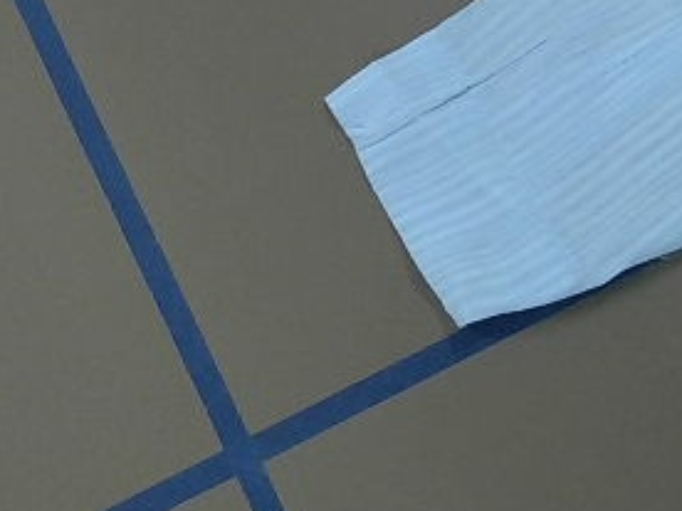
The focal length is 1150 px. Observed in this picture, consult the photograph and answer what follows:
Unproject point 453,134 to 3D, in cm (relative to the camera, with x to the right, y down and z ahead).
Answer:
(4.1, -4.4, 41.6)

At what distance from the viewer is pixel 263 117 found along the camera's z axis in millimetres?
423

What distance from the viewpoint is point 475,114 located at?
1.367 feet

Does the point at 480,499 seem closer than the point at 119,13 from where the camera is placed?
Yes

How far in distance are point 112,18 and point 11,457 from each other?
164 millimetres

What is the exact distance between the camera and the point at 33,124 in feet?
1.401

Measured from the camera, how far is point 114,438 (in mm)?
412

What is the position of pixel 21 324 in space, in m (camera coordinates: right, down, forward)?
(-0.114, 0.025, 0.418)

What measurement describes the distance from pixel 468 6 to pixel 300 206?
0.098 metres

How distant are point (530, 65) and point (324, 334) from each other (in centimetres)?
12.4

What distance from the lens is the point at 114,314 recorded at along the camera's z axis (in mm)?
417

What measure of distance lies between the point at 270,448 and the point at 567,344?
4.36 inches

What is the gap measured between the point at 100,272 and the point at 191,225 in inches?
1.44

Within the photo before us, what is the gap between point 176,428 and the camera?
1.348 feet

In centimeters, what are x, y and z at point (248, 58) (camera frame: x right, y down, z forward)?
(-3.4, -7.3, 42.6)

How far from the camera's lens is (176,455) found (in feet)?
1.344

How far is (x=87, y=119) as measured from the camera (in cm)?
42.6

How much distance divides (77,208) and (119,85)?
0.048m

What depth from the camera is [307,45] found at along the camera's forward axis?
0.425 m
